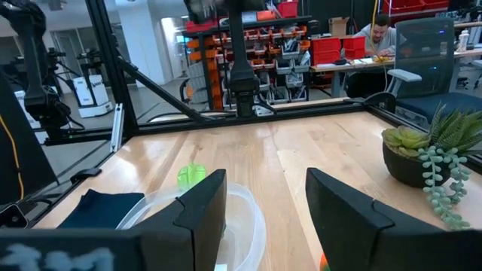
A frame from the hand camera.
| the potted plant at (424, 156) z distance from camera | 13 in |
| the potted plant at (424, 156) offset from gripper (L/R) | 9 in right |
